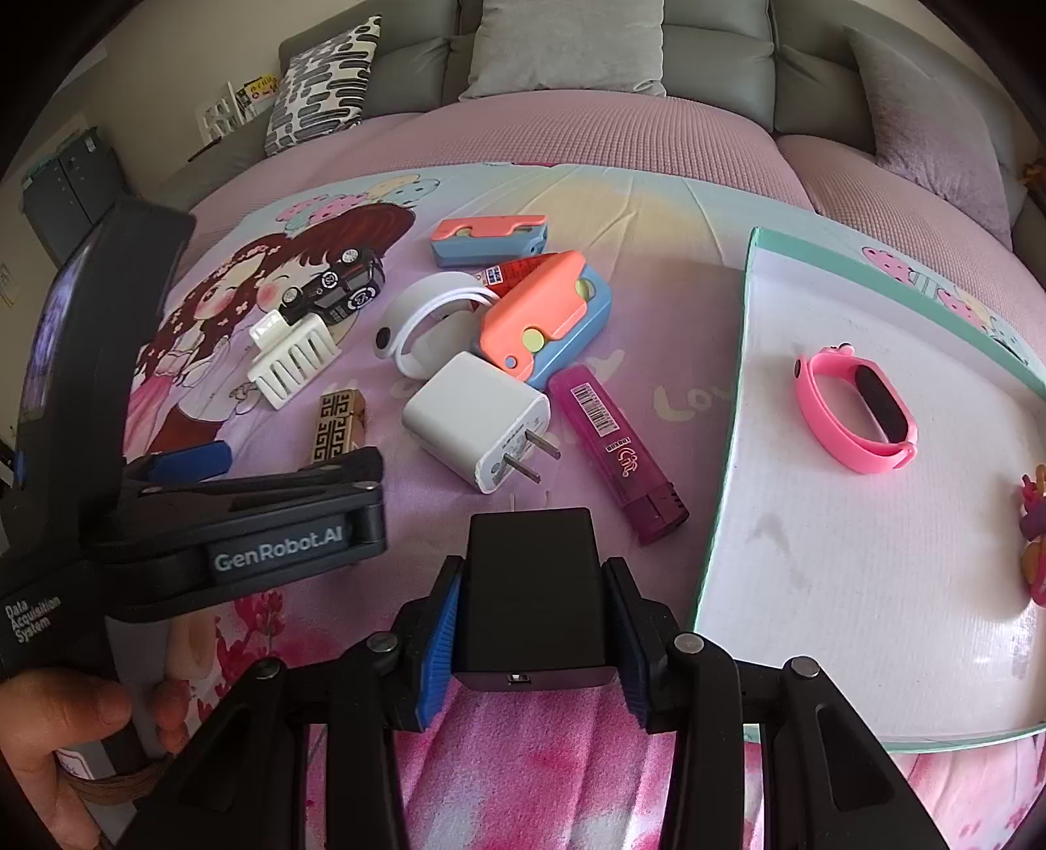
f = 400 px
1. If I want to set a napkin beside the purple lighter located at x=648, y=500 on the side away from the white charger located at x=474, y=417, which side of the purple lighter located at x=648, y=500 is that in the image, right or left?
Right.
2. If a scanner moves across this frame left to right, which of the white charger located at x=474, y=417 or the purple lighter located at x=648, y=500 gets scanned earlier?
The white charger.
